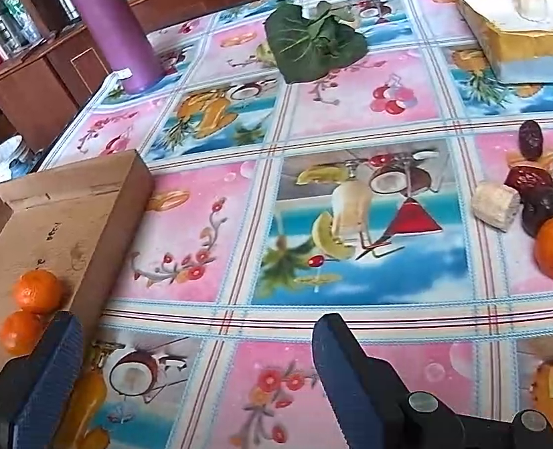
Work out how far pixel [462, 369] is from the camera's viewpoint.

About 17.1 centimetres from the camera.

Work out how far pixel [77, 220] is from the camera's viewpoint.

About 33.4 centimetres from the camera.

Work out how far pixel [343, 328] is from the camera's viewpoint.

About 10.7 centimetres from the camera.

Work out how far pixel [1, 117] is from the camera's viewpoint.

About 179.2 centimetres from the camera.

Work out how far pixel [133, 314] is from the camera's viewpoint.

About 25.0 centimetres from the camera.

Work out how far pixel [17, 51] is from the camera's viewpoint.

About 136.9 centimetres from the camera.

